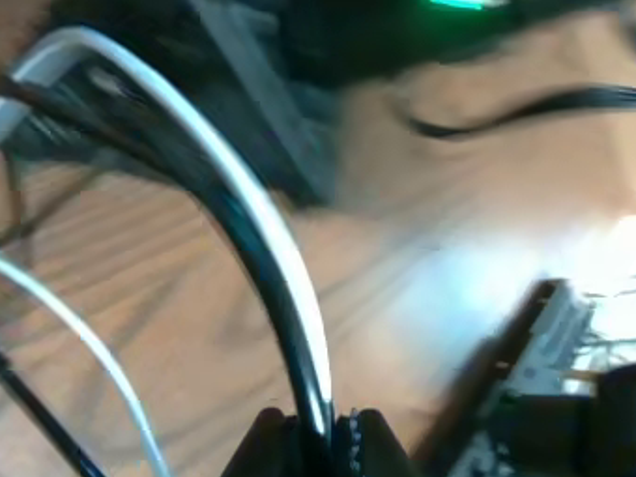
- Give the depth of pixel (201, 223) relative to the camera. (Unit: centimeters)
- About 32.4 centimeters
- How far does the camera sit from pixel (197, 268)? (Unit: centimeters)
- About 31.8 centimeters
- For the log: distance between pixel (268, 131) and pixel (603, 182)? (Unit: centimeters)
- About 77.4 centimeters
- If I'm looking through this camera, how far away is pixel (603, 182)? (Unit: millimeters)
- About 795 millimeters
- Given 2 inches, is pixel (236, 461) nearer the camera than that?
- No
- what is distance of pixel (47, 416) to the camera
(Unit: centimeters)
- About 25.2 centimeters
